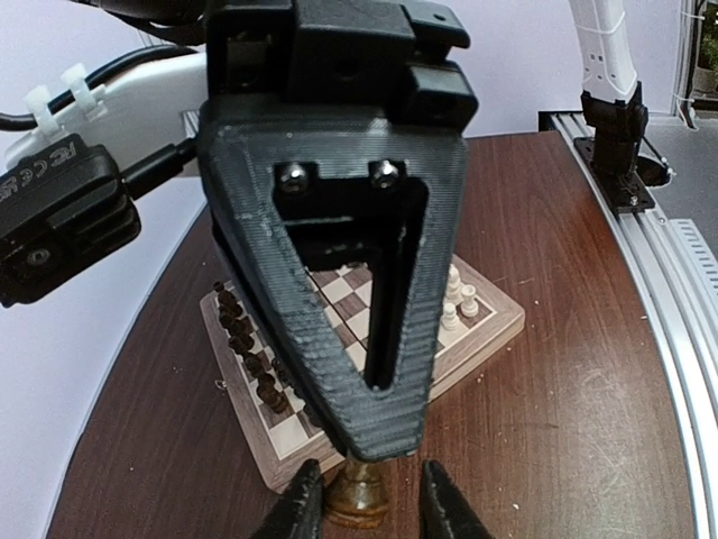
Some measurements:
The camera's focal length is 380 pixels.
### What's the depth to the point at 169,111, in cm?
8.8

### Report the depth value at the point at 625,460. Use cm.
23.9

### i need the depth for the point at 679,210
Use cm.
39.0

